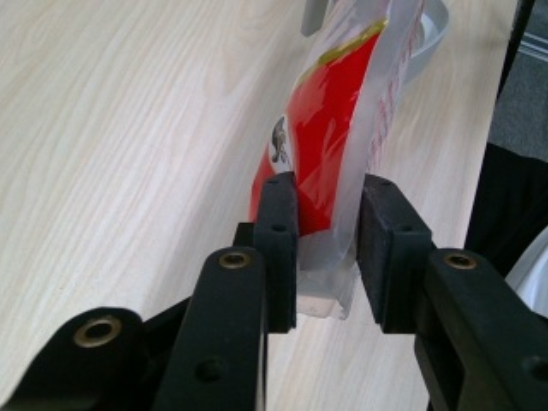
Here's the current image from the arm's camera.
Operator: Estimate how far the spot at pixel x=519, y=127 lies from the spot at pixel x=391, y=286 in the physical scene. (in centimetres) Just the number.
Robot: 120.1
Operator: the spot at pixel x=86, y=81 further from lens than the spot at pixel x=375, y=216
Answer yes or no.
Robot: yes
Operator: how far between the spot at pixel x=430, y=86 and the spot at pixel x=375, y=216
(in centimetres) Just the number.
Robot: 31.8
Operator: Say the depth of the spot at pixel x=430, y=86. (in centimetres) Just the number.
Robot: 35.3
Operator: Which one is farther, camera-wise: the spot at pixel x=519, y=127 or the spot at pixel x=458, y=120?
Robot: spot at pixel x=519, y=127
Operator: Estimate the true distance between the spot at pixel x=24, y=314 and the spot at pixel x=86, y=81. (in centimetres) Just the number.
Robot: 20.3
